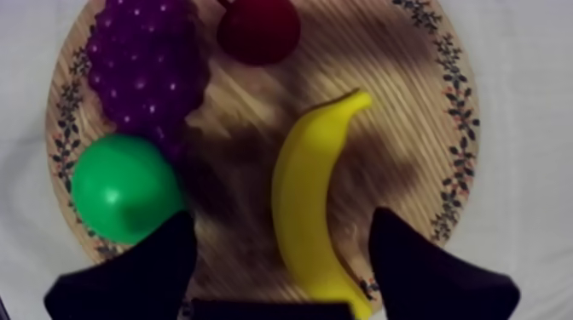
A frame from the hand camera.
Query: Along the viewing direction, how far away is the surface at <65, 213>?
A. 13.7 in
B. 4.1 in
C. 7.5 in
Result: C. 7.5 in
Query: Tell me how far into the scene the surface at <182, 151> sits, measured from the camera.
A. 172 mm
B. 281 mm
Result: A. 172 mm
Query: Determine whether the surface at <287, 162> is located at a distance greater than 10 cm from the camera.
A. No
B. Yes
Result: B. Yes
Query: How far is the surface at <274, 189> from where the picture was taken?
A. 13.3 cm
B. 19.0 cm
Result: B. 19.0 cm
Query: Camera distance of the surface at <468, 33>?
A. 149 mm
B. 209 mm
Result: B. 209 mm
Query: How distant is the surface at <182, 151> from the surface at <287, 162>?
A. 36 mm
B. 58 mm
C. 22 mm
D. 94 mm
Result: B. 58 mm
